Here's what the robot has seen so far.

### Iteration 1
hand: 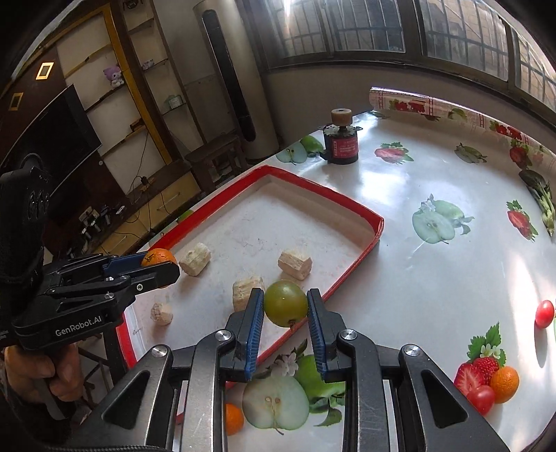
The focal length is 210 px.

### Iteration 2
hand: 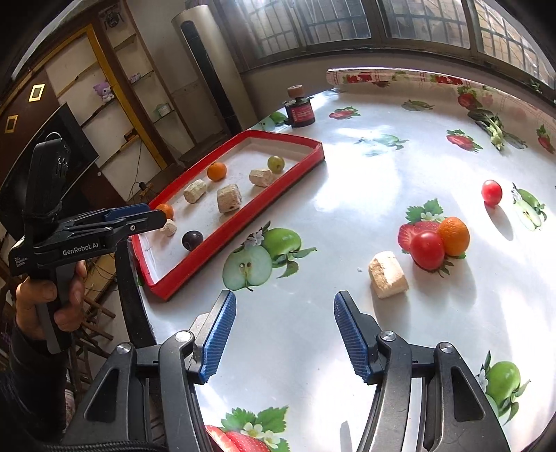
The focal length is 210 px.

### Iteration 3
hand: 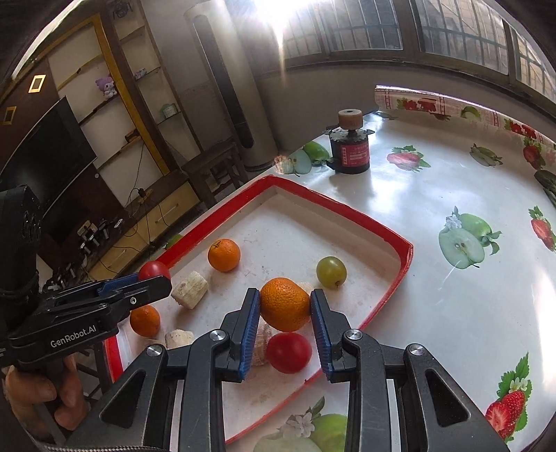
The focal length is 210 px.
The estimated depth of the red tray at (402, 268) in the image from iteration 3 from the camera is 156 mm.

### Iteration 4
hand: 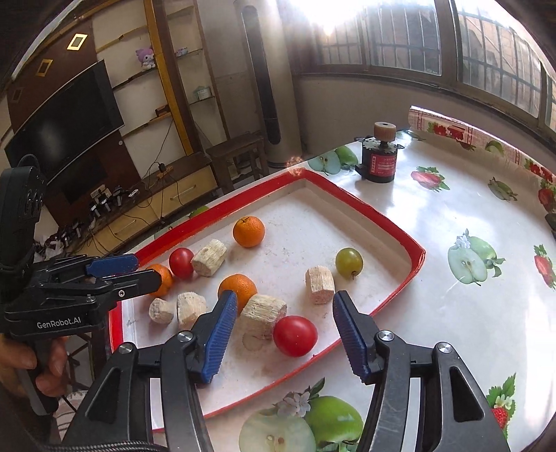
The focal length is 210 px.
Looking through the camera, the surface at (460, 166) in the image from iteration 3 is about 247 mm away.

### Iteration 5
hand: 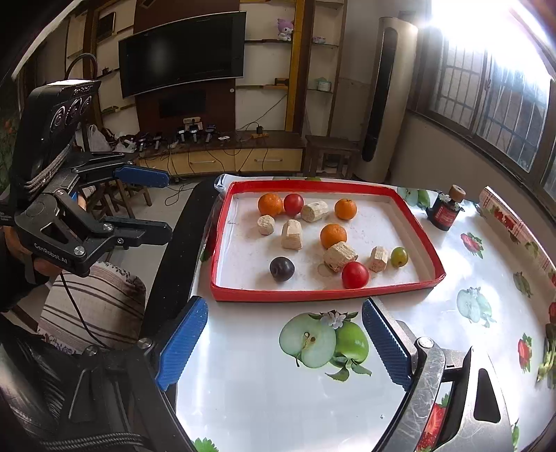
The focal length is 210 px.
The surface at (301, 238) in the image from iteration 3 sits 229 mm from the camera.
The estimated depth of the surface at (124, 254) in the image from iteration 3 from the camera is 1367 mm.
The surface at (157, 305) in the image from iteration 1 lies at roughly 201 mm from the camera.
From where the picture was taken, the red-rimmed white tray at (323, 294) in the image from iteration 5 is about 209 mm away.
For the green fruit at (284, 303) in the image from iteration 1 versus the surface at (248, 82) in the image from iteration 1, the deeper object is the surface at (248, 82) in the image from iteration 1.
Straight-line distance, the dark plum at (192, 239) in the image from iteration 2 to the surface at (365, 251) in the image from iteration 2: 195 mm.
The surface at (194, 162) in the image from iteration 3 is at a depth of 1379 mm.
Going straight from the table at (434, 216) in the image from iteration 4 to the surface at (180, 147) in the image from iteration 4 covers 2048 mm.
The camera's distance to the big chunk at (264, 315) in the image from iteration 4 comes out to 149 mm.
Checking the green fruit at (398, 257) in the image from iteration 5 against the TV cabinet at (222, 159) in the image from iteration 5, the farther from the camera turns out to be the TV cabinet.
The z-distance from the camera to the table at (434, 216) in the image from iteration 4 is 236 mm.
